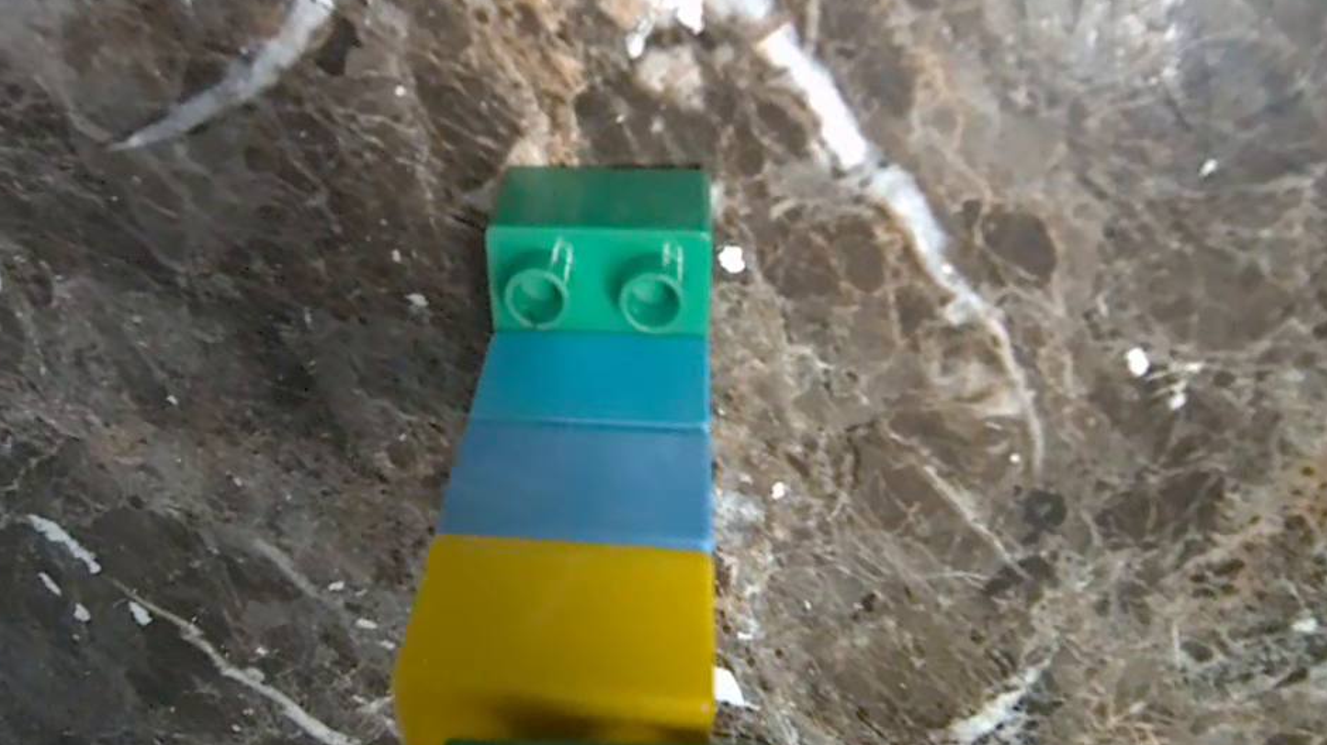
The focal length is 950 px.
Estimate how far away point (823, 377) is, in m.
0.166
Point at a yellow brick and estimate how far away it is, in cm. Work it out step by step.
Pixel: (558, 639)
Edge pixels: (394, 676), (712, 676)
Apparent size = 712 - 394 = 318 px
Physical size: about 3.2 cm
Depth = focal length * physical size / apparent size = 950 * 3.2 / 318 = 9.6 cm
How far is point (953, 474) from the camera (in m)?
0.176
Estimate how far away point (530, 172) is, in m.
0.145
